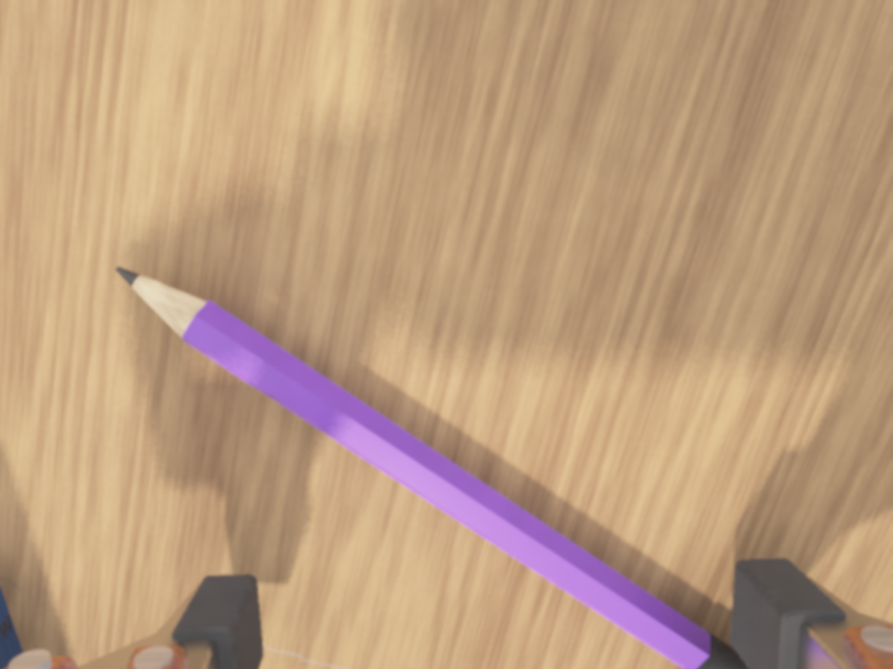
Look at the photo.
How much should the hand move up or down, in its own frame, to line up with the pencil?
up 20 mm
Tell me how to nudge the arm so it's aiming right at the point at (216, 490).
left 44 mm; up 16 mm
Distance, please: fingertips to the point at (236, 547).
approximately 43 mm
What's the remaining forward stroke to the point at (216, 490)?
approximately 8 mm
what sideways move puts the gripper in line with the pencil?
left 7 mm
